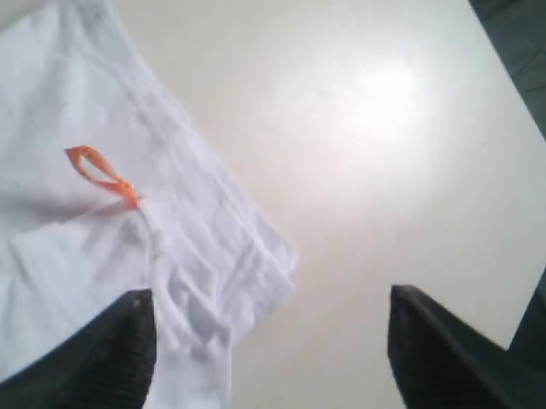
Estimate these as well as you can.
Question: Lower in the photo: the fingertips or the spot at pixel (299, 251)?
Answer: The fingertips

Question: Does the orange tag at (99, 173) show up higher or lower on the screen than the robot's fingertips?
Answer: Higher

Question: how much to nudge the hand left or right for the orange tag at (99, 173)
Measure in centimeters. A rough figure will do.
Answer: 11 centimeters left

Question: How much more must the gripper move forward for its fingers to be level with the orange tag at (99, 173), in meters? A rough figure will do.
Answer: Around 0.18 meters

